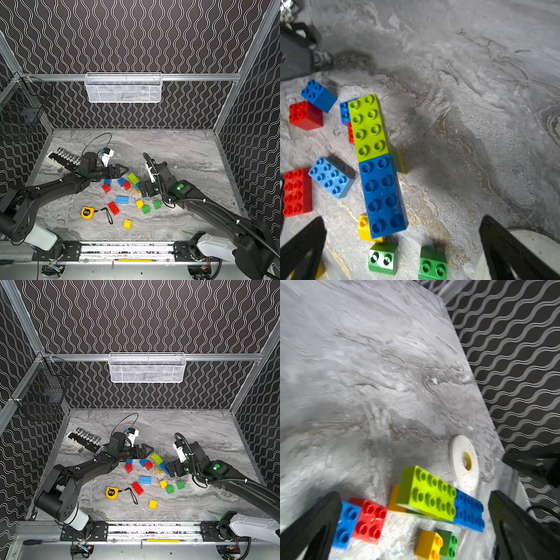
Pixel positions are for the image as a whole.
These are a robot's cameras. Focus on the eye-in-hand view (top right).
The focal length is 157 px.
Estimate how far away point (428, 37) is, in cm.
29.2
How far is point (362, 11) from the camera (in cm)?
33.3
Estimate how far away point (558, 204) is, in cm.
20.1
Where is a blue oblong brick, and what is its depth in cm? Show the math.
Pixel: (382, 196)
Edges: (364, 199), (400, 191)
Size in pixels = sqrt((400 - 364)^2 + (199 - 191)^2) = 37 px
Real size ≈ 3.4 cm
Depth = focal length * real size / size in pixels = 157 * 3.4 / 37 = 14.4 cm
